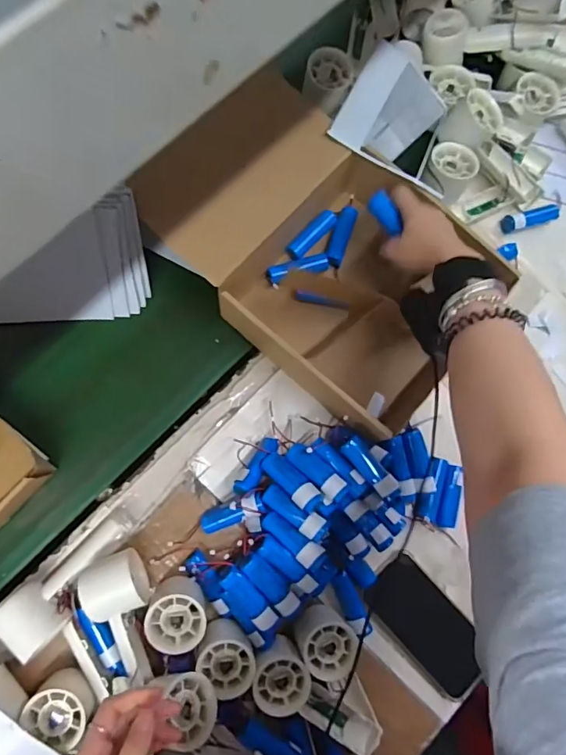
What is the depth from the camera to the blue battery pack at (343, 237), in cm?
56.7
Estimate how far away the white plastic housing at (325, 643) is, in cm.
48.9
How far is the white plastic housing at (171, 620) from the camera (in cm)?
47.1
